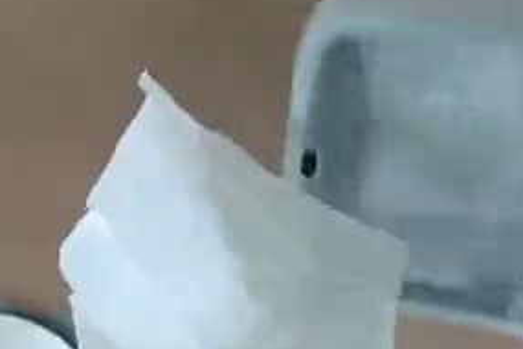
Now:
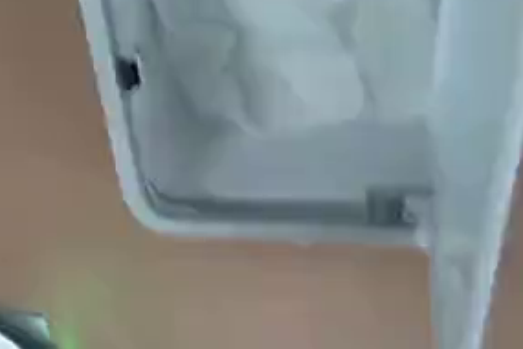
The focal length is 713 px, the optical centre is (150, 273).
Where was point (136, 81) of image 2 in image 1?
[313, 170]
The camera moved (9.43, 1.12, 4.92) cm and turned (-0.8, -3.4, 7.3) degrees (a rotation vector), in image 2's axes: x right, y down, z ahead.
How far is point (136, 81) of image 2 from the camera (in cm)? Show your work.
Match in image 1: (313, 170)
Lens distortion: small
With the camera's turn undone = (313, 170) rotated by (0.8, 3.4, -7.3) degrees = (343, 135)
Disparity in x = 343 - 136 = 207 px
Pixels from centre = 343 - 150 = 193 px
Depth = (focal length × move right - pixels from centre × move ahead) / disparity = (713 × 9.43 - 193 × 4.92) / 207 = (6723.59 - 949.56) / 207 = 5774.03 / 207 = 27.9 cm
